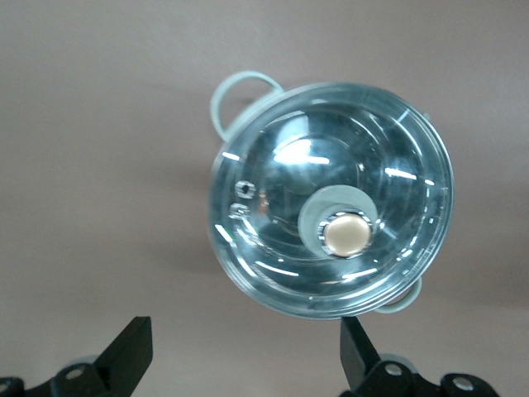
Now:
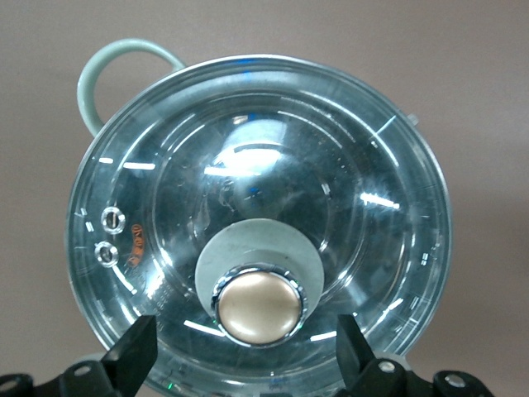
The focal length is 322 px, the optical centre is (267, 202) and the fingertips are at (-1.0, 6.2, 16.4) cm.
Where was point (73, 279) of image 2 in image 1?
[214, 229]
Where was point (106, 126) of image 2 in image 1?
[235, 130]
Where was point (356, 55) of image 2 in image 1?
[379, 65]
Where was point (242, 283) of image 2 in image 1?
[339, 221]
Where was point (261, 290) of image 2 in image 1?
[349, 224]
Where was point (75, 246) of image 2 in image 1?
[216, 207]
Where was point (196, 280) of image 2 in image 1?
[301, 225]
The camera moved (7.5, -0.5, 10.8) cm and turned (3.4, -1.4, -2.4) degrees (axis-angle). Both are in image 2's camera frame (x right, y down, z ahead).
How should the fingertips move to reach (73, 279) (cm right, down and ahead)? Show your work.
Match in image 1: (214, 229)
Lens distortion: small
Without the rotation = (214, 229) rotated by (-3.4, 1.4, 2.4) degrees = (220, 246)
Shift in x = 220 - 73 = 147 px
Pixels from centre = 220 - 267 = -47 px
Depth = (focal length · move right - pixels from centre · move ahead) / shift = (322 · 7.5 - (-47) · 10.8) / 147 = (2415 - (-507.6)) / 147 = 2922.6 / 147 = 19.9 cm
Right of the camera ≈ -12.2 cm
Down from the camera ≈ 4.9 cm
Offset = (right, down, depth) - fingertips = (-12.2, 4.9, 19.9) - (-1.0, 6.2, 16.4) = (-11.2, -1.3, 3.5) cm
Between the fingers? no
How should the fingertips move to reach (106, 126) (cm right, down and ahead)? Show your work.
Match in image 1: (235, 130)
Lens distortion: small
Without the rotation = (235, 130) rotated by (-3.4, 1.4, 2.4) degrees = (246, 149)
Shift in x = 246 - 106 = 140 px
Pixels from centre = 246 - 267 = -21 px
Depth = (focal length · move right - pixels from centre · move ahead) / shift = (322 · 7.5 - (-21) · 10.8) / 140 = (2415 - (-226.8)) / 140 = 2641.8 / 140 = 18.9 cm
Right of the camera ≈ -9.6 cm
Down from the camera ≈ -4.5 cm
Offset = (right, down, depth) - fingertips = (-9.6, -4.5, 18.9) - (-1.0, 6.2, 16.4) = (-8.6, -10.7, 2.5) cm
Between the fingers? no
